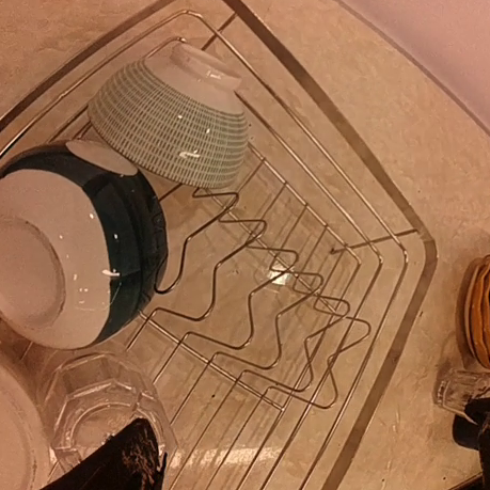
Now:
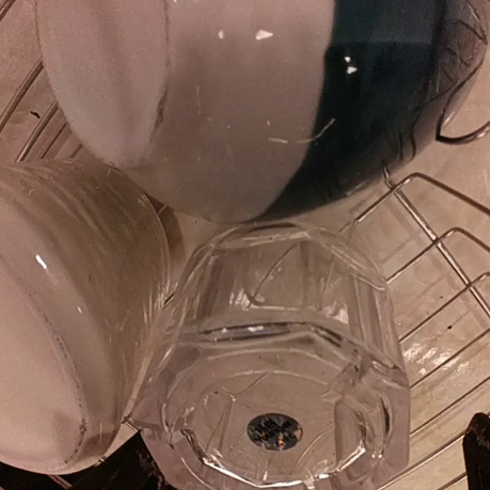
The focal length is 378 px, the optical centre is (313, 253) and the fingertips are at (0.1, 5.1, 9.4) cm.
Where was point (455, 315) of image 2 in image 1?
[213, 387]
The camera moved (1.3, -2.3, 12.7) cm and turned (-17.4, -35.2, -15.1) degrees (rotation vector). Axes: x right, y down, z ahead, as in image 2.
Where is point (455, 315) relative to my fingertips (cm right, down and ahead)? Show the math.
Match in image 1: (213, 387)
Lens distortion: too large to triangulate
Depth by eye ≈ 20.3 cm
Right of the camera ≈ 8.1 cm
Down from the camera ≈ 3.5 cm
Offset = (right, down, depth) - fingertips = (8.1, 3.5, 20.3) - (0.1, 5.1, 9.4) = (8.0, -1.6, 10.9) cm
Is that point where the fingertips would close? no
